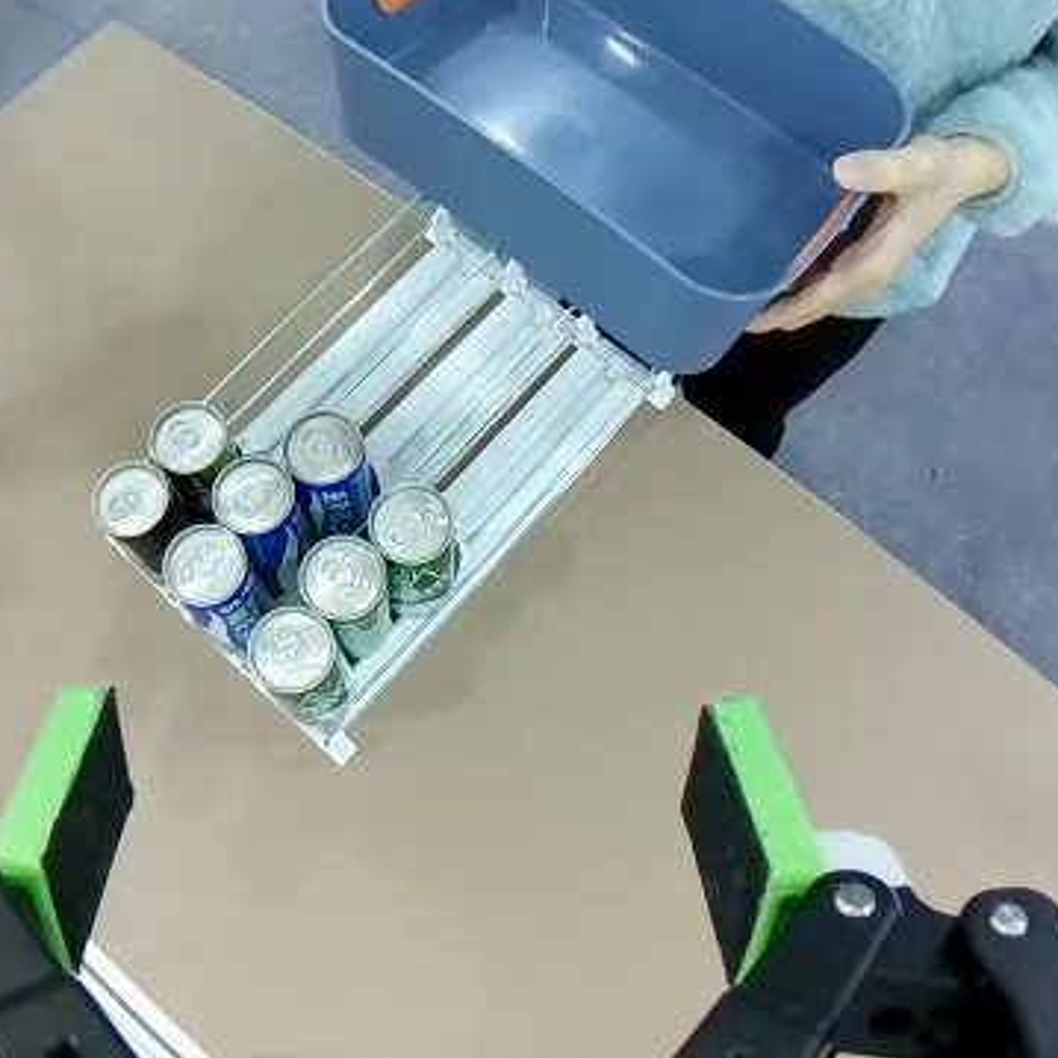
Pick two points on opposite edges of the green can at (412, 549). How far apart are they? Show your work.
Actual span ≈ 4.4 cm
Edge pixels: (383, 558), (454, 537)
Span in pixels = √((454 − 383)² + (558 − 537)²) = 74 px
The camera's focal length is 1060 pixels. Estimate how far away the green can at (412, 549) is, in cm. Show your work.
Distance = focal length × actual span / span in pixels = 1060 × 4.4 / 74 = 63.0 cm
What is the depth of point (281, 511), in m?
0.640
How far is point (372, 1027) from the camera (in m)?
0.634
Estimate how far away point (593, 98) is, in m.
0.648
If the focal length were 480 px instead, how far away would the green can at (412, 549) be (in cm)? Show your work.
Distance = focal length × actual span / span in pixels = 480 × 4.4 / 74 = 28.5 cm
